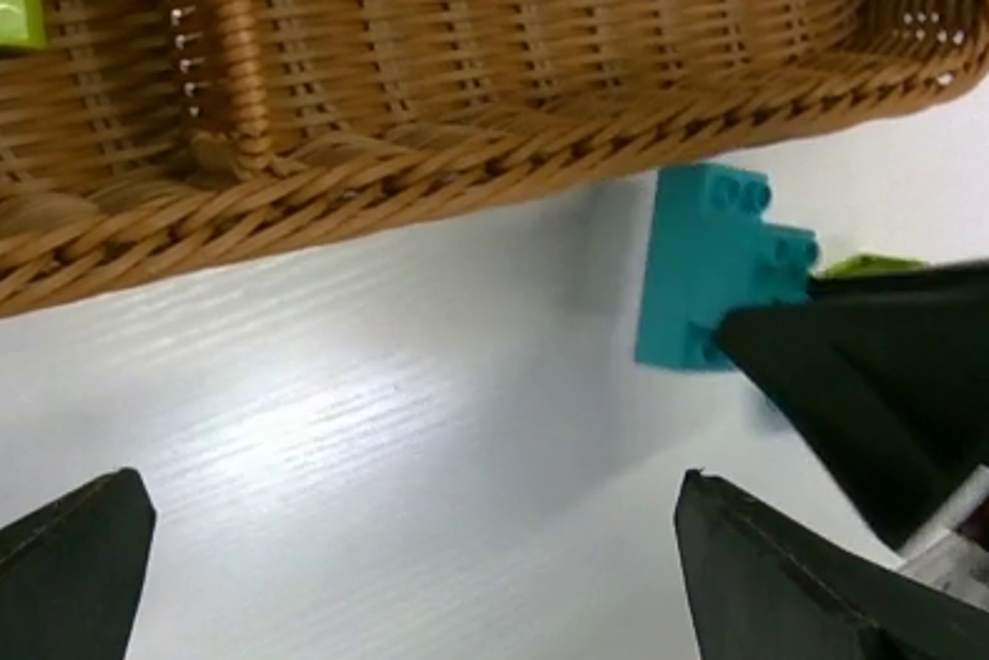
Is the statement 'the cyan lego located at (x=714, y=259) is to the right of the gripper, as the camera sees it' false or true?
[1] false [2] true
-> 2
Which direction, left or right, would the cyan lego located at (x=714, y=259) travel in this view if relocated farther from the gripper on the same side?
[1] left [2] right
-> 2
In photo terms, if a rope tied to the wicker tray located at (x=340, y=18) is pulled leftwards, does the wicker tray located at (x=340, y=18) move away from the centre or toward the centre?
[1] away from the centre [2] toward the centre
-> 1
